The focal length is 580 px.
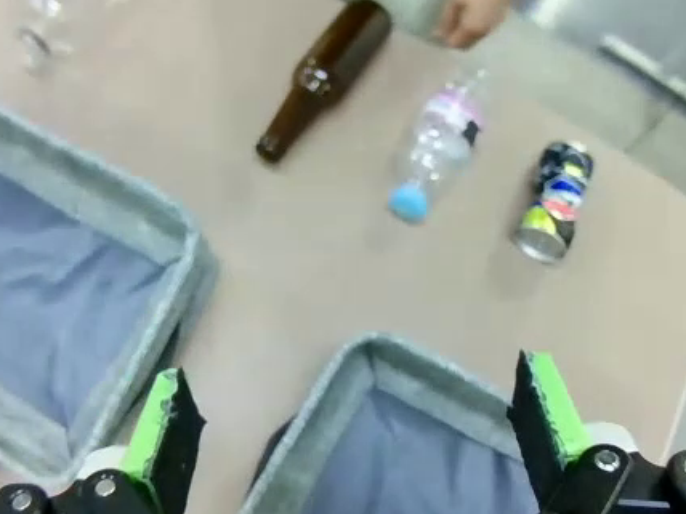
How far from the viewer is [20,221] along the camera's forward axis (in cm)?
47.3

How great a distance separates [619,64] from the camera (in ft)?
5.937

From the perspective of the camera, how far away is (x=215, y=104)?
1.757 feet

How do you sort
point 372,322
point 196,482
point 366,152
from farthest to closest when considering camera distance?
point 366,152
point 372,322
point 196,482

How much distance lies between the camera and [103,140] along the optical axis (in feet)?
1.677

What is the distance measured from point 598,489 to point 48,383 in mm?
460

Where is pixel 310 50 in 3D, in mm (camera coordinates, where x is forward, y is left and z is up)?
(522, 30, 192)

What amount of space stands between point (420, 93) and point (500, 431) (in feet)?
1.087

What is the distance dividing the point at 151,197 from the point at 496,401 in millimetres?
280

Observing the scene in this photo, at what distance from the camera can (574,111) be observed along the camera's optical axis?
1708mm

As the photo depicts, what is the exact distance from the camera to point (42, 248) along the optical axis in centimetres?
47.0

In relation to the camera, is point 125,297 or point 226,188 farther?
point 226,188

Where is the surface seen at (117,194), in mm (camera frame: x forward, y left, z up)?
(427, 173, 47)

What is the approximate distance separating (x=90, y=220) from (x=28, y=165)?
0.250 ft

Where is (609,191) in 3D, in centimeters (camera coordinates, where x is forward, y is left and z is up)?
(56.8, -28.0, 6.7)

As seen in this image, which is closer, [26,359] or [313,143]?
[26,359]

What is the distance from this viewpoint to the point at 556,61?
1762mm

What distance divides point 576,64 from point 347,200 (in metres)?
1.582

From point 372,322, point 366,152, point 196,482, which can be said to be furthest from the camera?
point 366,152

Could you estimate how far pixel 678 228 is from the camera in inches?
22.38

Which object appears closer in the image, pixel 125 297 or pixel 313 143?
pixel 125 297

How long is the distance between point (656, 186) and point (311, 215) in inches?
14.99

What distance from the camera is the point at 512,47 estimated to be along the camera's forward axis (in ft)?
5.752
